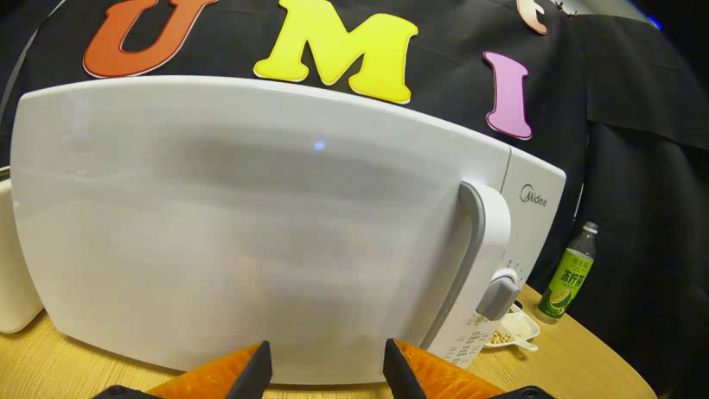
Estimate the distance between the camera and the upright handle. about 0.125 meters
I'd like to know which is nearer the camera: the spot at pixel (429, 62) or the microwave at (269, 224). the microwave at (269, 224)
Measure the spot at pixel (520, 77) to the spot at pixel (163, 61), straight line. about 0.863 meters
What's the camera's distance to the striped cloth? not in this picture
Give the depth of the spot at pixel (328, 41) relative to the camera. about 0.489 meters
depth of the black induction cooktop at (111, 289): no black induction cooktop in this image
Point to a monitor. not found
